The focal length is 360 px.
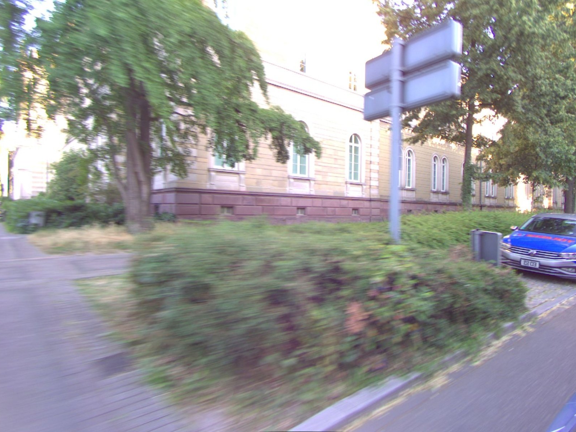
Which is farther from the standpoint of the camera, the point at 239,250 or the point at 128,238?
the point at 128,238

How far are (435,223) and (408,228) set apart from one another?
132cm

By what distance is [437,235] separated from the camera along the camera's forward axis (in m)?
9.14

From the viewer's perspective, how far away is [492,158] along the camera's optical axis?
22.1 meters

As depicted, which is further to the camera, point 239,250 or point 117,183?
point 117,183

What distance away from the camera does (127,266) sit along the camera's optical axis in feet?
13.5

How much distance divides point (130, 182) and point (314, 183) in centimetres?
1311

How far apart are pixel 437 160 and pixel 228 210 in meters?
23.6

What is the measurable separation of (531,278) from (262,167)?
1465 cm

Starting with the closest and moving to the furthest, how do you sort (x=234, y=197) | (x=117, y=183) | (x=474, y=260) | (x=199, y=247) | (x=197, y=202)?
(x=199, y=247)
(x=474, y=260)
(x=117, y=183)
(x=197, y=202)
(x=234, y=197)

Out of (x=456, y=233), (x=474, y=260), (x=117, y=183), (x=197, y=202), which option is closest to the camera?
(x=474, y=260)

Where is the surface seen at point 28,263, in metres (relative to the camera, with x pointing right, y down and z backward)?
(-5.11, 0.90, -7.27)

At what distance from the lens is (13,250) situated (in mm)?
9157

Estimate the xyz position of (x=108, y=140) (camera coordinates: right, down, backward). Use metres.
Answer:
(-6.59, -2.67, -13.40)

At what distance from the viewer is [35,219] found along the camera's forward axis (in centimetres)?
1386

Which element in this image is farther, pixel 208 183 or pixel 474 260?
pixel 208 183

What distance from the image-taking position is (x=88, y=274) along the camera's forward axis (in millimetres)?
6346

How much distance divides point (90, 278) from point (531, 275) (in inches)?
354

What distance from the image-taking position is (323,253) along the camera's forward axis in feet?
13.8

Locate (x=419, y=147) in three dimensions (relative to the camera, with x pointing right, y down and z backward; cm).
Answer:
(1176, -593, -3141)

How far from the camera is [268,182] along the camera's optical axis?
66.9ft

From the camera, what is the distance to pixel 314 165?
22.6 meters

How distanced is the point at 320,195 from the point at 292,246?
18.7 metres
